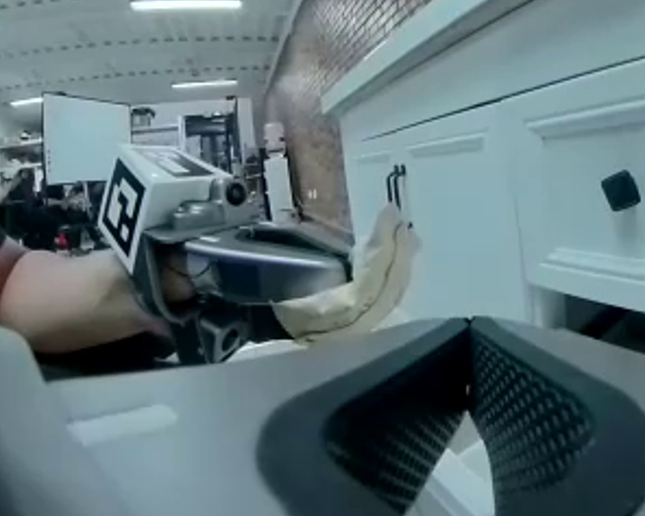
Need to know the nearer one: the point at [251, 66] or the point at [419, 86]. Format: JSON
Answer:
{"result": "point at [419, 86]"}
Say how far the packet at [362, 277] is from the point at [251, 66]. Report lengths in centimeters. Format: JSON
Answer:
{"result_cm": 507.1}
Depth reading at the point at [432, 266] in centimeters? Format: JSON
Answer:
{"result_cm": 56.4}
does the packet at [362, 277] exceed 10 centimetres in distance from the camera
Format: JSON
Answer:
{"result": true}
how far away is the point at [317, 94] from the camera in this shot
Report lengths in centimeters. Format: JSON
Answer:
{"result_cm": 283.9}
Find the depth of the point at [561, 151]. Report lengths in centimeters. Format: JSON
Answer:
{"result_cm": 23.9}
